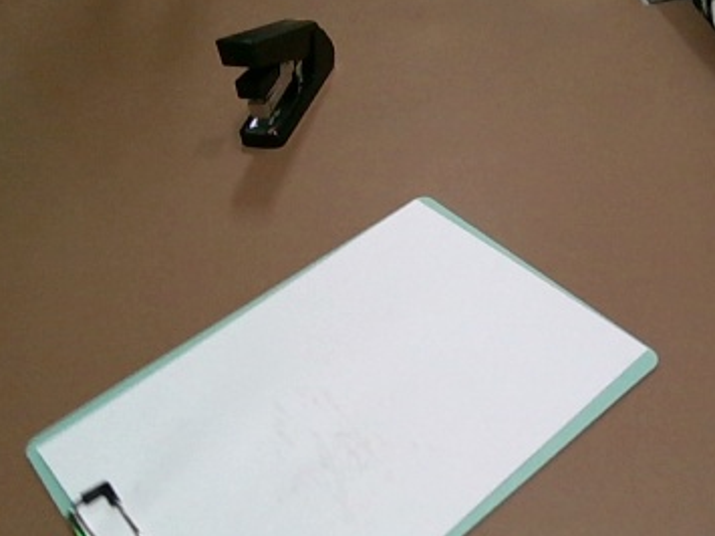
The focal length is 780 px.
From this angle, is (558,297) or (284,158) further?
(284,158)

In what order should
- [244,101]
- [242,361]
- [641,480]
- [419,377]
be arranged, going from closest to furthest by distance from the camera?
1. [641,480]
2. [419,377]
3. [242,361]
4. [244,101]

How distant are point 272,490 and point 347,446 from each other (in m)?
0.046

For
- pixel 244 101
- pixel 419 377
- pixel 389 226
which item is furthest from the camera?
pixel 244 101

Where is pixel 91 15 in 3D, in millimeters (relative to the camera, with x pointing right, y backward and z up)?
(-280, -896, 269)

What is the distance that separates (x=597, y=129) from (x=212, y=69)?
1.213 ft

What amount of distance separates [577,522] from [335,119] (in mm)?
410

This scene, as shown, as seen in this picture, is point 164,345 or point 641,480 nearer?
point 641,480

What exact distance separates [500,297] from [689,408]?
13.8 cm

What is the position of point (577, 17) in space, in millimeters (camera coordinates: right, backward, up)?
(210, -737, 240)

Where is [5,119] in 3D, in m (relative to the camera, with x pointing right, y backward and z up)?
(-0.316, -0.763, 0.133)

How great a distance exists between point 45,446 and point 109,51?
0.479m

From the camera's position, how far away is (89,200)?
0.650 metres

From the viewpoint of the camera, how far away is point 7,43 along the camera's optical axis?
2.880ft

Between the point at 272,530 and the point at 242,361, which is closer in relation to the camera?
the point at 272,530

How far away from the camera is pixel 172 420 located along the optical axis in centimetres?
47.3

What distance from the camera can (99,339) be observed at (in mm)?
535

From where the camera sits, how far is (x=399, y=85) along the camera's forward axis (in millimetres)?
697

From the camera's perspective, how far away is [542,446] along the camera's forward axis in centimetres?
41.1

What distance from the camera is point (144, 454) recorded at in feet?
1.502

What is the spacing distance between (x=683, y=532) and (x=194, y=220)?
0.409 m

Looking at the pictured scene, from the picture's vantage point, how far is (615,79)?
0.652 meters

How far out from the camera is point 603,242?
516 mm
